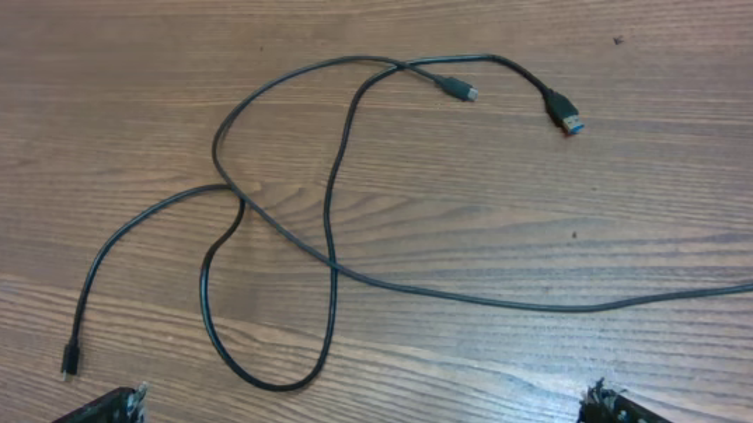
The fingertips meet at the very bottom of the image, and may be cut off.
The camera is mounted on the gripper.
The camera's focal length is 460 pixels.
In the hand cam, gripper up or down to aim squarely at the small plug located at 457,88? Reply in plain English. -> In the picture, up.
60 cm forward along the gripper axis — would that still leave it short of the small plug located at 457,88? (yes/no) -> No
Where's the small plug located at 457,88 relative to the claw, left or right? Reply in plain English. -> I'm going with right.
